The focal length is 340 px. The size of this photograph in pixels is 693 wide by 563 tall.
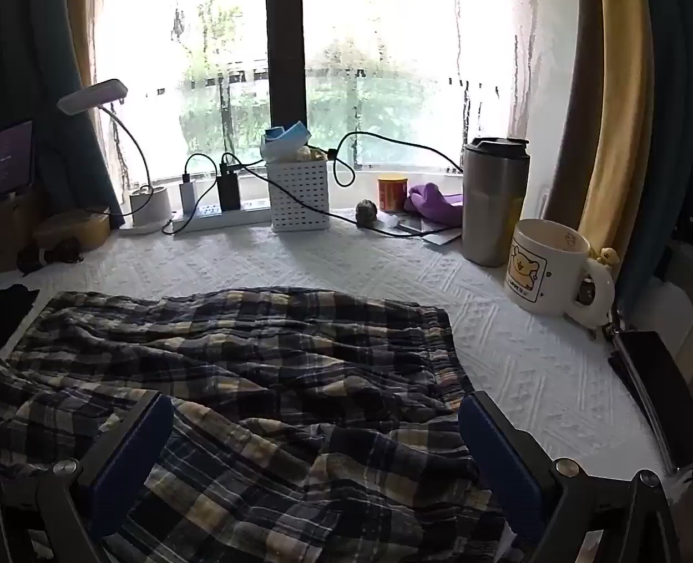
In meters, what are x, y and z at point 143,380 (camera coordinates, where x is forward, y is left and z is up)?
(0.251, 0.175, -0.086)

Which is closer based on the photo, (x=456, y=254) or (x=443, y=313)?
(x=443, y=313)

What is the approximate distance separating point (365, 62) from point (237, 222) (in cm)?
38.9

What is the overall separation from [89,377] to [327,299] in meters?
0.250

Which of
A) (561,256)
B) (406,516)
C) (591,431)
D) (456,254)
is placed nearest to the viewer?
(406,516)

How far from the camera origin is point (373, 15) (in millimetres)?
502

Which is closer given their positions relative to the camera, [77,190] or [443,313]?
[443,313]

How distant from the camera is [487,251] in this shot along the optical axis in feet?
1.386

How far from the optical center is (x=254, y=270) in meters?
0.436

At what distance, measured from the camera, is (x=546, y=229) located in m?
0.370

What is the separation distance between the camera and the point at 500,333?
313 mm

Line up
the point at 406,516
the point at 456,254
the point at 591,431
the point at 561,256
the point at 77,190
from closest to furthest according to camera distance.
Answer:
the point at 406,516 < the point at 591,431 < the point at 561,256 < the point at 456,254 < the point at 77,190

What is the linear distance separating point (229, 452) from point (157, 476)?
43 millimetres

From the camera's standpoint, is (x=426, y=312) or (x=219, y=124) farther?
(x=219, y=124)

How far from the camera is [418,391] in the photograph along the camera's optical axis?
226 millimetres

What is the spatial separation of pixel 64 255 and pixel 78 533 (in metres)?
0.629

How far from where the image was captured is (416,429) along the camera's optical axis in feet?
0.549

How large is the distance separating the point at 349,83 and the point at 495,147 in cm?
34.6

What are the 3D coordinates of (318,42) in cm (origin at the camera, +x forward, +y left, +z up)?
(52.3, 4.1, 44.4)

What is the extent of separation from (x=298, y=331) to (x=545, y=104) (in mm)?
734

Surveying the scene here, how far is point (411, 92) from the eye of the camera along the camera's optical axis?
1.939 feet

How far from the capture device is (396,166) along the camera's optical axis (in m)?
0.669

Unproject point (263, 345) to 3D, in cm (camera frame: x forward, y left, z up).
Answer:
(27.5, 6.9, -5.3)
